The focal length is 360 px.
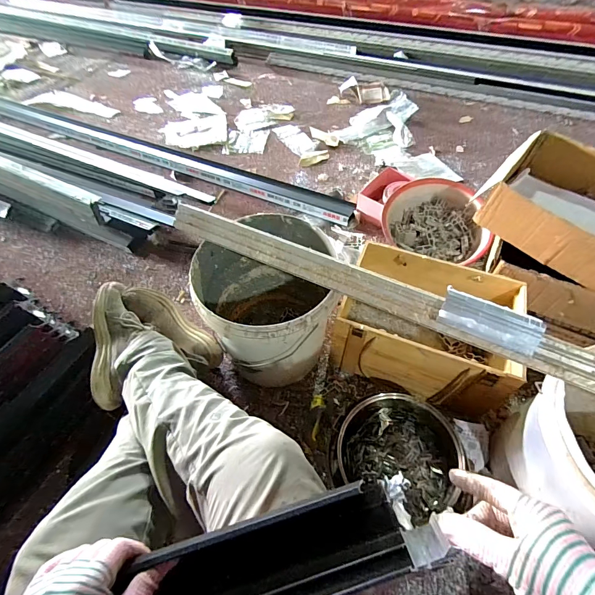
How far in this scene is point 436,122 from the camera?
1.66 m

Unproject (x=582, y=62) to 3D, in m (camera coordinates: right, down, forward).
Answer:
(1.492, -1.227, 1.856)

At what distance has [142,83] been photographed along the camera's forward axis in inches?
79.07

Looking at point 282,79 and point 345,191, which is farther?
point 282,79

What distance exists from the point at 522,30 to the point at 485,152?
3.315ft

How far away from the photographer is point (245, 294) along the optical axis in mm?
942

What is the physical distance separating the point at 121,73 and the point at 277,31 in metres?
1.01

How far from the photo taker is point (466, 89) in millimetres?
1844

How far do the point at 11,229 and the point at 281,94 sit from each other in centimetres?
140.6

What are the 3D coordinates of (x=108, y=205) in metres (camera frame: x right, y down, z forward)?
(-0.600, -0.294, 1.130)

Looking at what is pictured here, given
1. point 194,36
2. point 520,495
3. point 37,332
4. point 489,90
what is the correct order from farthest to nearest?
point 194,36 > point 489,90 > point 37,332 > point 520,495

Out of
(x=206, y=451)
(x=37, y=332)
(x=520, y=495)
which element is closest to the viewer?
(x=520, y=495)

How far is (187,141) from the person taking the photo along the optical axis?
1608 mm

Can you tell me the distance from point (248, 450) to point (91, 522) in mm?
213

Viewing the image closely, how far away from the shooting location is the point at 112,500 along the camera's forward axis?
47.7 centimetres

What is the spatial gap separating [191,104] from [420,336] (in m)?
1.68

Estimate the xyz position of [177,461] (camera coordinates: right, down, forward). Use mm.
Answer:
(-170, 233, 504)

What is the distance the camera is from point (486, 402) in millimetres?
822

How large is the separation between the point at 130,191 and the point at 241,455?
3.581 ft

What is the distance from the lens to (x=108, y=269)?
3.740 feet

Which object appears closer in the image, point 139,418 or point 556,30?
point 139,418

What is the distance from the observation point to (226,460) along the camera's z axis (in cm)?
43.7

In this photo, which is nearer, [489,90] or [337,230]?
[337,230]
